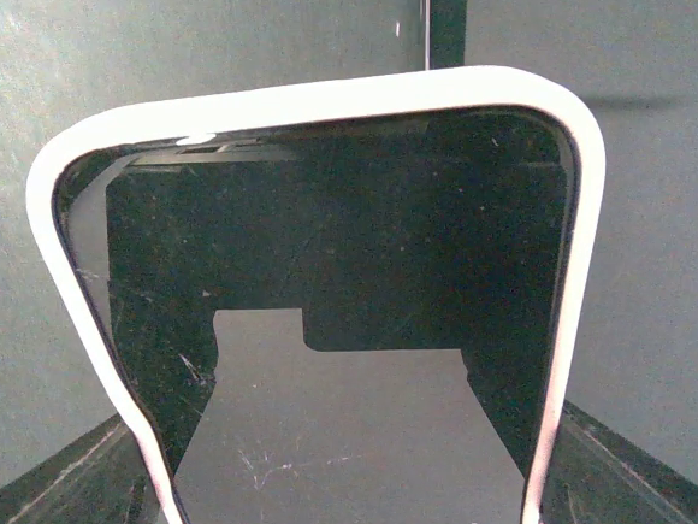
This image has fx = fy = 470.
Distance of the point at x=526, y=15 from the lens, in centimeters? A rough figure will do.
Around 21 centimeters.
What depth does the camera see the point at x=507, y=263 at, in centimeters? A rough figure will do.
Depth: 8 centimeters.
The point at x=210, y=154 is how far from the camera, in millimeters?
67 millimeters from the camera.
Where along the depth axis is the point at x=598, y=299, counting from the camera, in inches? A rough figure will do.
About 10 inches.
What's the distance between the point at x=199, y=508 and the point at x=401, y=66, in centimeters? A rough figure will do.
They're about 17 centimeters apart.
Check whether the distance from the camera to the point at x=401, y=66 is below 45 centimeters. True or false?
True.
